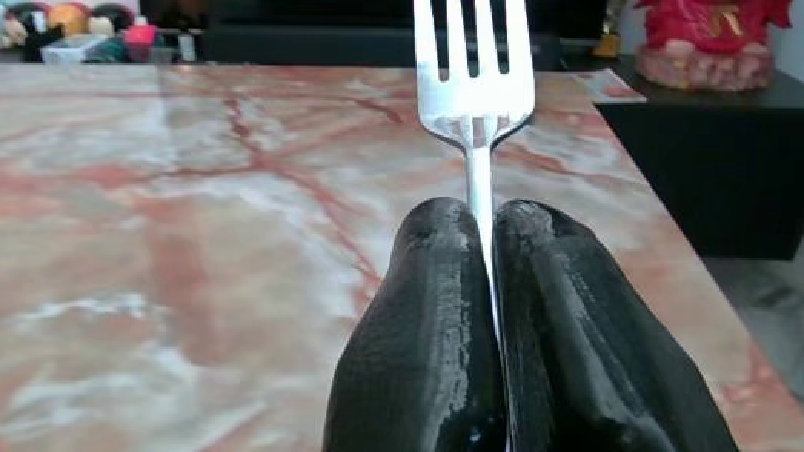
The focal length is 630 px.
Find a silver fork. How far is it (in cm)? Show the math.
Position in the image: (468, 111)
Edge pixels: (418, 103), (534, 94)
Span in the image = √((534 - 418)² + (103 - 94)²) = 116 px
True span ≈ 2.3 cm
Depth = focal length × true span / span in the image = 630 × 2.3 / 116 = 12.5 cm
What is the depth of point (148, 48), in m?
1.346
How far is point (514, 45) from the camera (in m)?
0.126
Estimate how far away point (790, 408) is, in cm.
26.0
